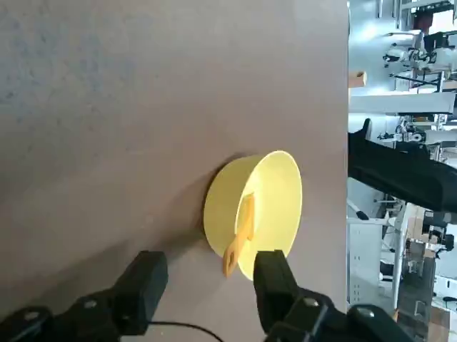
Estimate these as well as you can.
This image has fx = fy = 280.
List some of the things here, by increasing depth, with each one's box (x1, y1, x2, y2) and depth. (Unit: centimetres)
- yellow bowl: [204, 151, 302, 280], 29.0 cm
- black office chair: [348, 119, 457, 212], 71.0 cm
- brown cardboard roll: [348, 71, 367, 88], 192.3 cm
- cardboard box: [416, 207, 426, 222], 205.2 cm
- cardboard box: [424, 249, 436, 258], 206.9 cm
- cardboard box: [428, 306, 451, 342], 225.8 cm

